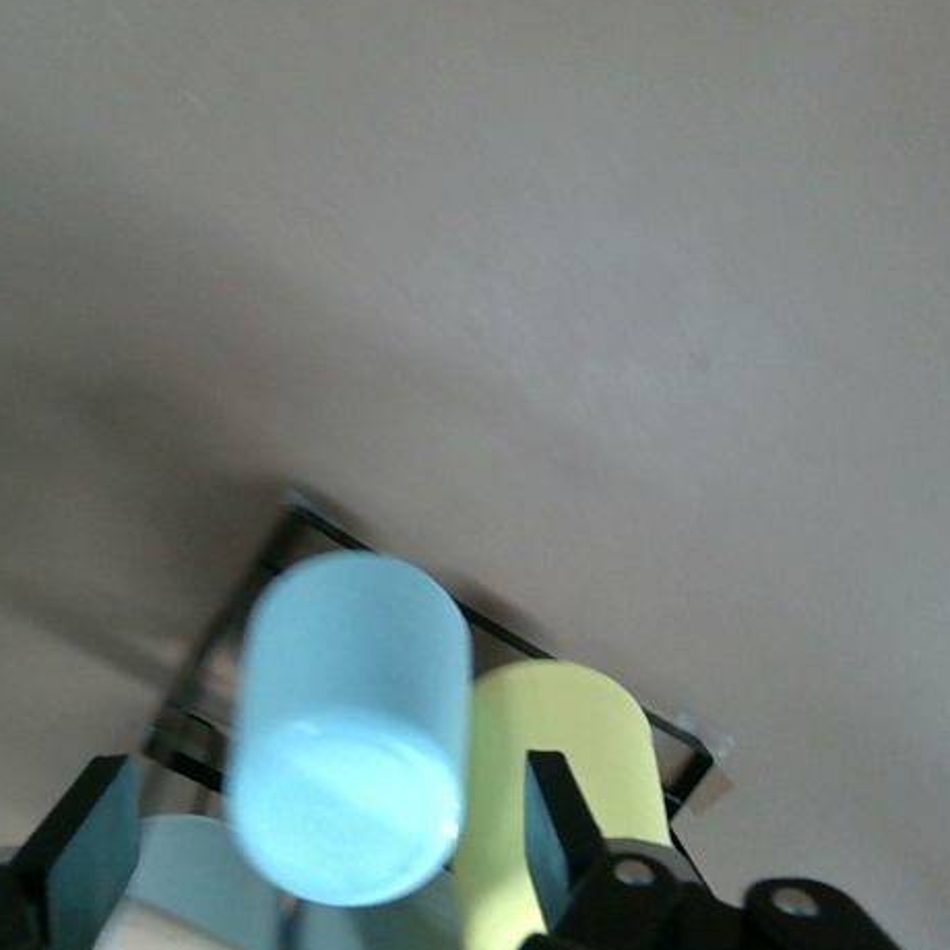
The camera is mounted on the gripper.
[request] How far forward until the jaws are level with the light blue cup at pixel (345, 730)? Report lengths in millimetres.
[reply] 28 millimetres
